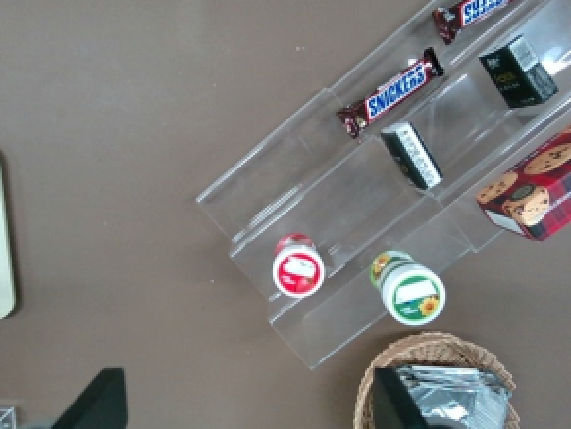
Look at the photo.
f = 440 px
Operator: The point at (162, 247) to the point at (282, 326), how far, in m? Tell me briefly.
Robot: About 0.195 meters, straight-line.
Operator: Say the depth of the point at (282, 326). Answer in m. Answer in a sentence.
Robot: It's roughly 0.577 meters from the lens.
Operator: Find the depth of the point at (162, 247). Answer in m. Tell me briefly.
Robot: Estimated at 0.594 meters.
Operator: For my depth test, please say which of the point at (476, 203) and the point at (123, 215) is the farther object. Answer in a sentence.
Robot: The point at (123, 215) is further away.
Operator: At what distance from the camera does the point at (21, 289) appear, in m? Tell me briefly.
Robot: Depth: 0.600 meters.
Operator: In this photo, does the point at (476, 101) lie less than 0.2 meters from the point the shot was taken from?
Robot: nope
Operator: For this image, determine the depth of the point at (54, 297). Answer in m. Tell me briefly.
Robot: Somewhere near 0.604 meters.
